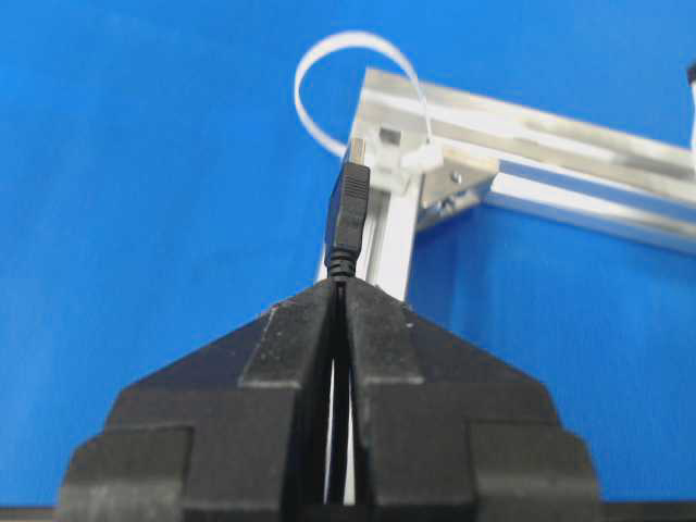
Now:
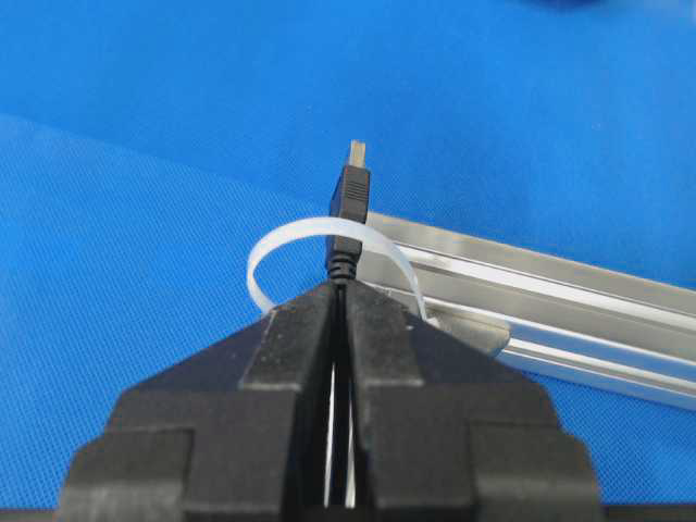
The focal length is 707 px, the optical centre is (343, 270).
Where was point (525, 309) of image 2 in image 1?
[512, 150]
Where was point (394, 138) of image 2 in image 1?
[405, 35]
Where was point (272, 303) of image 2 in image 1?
[312, 121]
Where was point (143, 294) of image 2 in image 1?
[201, 142]
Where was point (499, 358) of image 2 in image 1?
[491, 195]
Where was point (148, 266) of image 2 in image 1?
[204, 123]
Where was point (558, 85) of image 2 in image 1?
out of view
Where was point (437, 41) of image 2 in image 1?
out of view
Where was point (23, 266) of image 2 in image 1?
[104, 119]
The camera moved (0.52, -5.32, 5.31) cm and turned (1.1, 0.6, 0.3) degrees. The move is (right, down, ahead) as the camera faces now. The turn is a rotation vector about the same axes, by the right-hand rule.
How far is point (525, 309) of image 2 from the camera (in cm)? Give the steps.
In image 1: (512, 150)
Lens distortion: small
Corrected for the turn = (512, 150) rotated by (-1.1, -0.6, -0.3) degrees = (503, 163)
Parallax in y = 163 - 309 = -146 px
Pixels from centre = 163 - 270 = -107 px
Depth = (focal length * move down - pixels from centre * move ahead) / parallax = (707 * (-5.32) - (-107) * 5.31) / (-146) = (-3761.24 - (-568.17)) / (-146) = -3193.07 / (-146) = 21.9 cm
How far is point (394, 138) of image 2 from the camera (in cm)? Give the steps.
In image 1: (405, 35)
Lens distortion: small
Corrected for the turn = (405, 35) rotated by (-1.1, -0.6, -0.3) degrees = (396, 50)
Parallax in y = 50 - 138 = -88 px
Pixels from centre = 50 - 270 = -220 px
Depth = (focal length * move down - pixels from centre * move ahead) / parallax = (707 * (-5.32) - (-220) * 5.31) / (-88) = (-3761.24 - (-1168.2)) / (-88) = -2593.04 / (-88) = 29.5 cm
